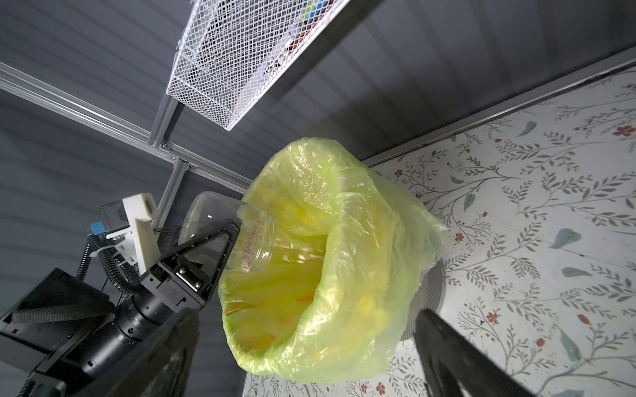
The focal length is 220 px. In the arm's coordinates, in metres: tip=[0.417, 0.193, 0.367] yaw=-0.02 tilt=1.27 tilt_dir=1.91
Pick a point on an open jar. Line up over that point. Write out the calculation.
Open jar: pixel (207, 215)
Spot straight below the gripper: (517, 360)
Gap right in the picture ≈ -0.156 m
Gap up in the picture ≈ 0.116 m
Picture right, in the arm's axes = (cos(yaw), sin(yaw)) = (cos(-0.02), sin(-0.02)) = (1.000, -0.020)
Picture up, in the arm's axes = (-sin(yaw), cos(yaw)) = (0.020, 1.000)
Move = gap right × picture right + gap up × picture up = -0.156 × (1.000, -0.020) + 0.116 × (0.020, 1.000) = (-0.154, 0.119) m
New position = tip + move = (0.417, 0.193) + (-0.154, 0.119) = (0.263, 0.312) m
Length of the move = √((-0.154)² + 0.119²) = 0.195 m
Lined up to begin with (within 0.02 m)? 0.195 ≥ 0.02, so no
